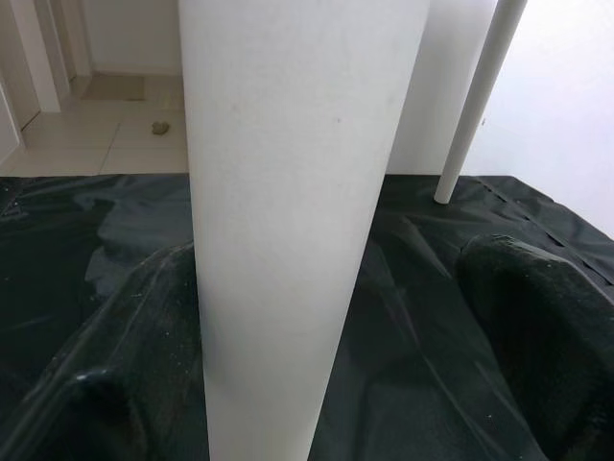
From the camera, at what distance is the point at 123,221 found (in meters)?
0.509

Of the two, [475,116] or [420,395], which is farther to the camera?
[475,116]

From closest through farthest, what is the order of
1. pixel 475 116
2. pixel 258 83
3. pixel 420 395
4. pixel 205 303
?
pixel 258 83
pixel 205 303
pixel 420 395
pixel 475 116

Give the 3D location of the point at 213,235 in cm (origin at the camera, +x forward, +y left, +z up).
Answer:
(7.0, 1.7, -0.1)

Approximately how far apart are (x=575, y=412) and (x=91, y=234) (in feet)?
1.703

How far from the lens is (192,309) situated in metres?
0.078

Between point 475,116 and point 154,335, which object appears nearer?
point 154,335

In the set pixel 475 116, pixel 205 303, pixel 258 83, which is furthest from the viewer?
pixel 475 116

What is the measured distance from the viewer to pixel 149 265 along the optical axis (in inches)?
2.95

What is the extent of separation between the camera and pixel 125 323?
0.061m

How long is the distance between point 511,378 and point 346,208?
48 mm

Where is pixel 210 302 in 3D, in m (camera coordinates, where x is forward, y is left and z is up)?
(0.078, 0.019, -0.014)

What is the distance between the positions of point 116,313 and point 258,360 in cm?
3.0

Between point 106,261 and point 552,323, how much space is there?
0.463 metres

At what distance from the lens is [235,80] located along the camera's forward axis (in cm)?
5.7

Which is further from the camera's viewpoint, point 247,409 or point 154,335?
point 247,409

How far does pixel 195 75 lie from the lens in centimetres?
6.1

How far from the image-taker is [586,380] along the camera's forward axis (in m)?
0.059

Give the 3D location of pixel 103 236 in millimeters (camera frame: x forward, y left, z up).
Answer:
(480, 251, -7)

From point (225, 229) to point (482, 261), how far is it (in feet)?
0.183

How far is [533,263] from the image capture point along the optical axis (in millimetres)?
73

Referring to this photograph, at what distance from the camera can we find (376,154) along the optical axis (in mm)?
66

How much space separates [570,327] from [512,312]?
0.014 m
